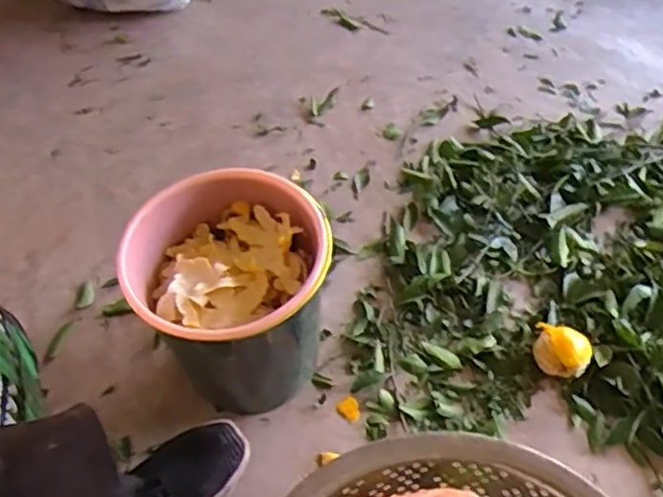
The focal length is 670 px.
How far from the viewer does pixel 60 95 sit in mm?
1212

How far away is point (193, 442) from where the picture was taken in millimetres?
732

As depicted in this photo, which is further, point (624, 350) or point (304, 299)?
point (624, 350)

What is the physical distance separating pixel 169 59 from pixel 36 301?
553 millimetres

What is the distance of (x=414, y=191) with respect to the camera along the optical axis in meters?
1.05

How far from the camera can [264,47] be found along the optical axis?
4.245ft

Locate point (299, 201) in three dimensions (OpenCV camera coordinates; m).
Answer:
(-0.035, -0.053, 0.746)

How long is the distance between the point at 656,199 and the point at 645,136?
148 mm

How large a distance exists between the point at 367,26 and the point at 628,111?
517 millimetres

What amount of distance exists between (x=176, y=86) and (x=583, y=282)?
0.77 m

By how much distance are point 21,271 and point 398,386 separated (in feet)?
1.92

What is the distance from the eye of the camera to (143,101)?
120.2 cm

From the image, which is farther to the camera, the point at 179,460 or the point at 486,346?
the point at 486,346

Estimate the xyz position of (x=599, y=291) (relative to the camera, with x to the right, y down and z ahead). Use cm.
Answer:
(36.9, 5.9, 92.2)

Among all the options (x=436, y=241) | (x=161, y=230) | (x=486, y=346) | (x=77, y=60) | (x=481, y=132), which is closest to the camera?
(x=161, y=230)

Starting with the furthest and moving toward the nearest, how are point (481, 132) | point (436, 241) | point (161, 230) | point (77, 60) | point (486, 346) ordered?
point (77, 60), point (481, 132), point (436, 241), point (486, 346), point (161, 230)

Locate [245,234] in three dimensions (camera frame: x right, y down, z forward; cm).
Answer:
(-10.2, -1.6, 79.2)

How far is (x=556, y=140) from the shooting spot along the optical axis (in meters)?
1.10

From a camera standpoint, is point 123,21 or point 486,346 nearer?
point 486,346

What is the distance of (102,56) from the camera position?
1.29 m

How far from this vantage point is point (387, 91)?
1.22 meters

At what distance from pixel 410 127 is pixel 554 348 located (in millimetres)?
478

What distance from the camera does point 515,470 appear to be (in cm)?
66.2
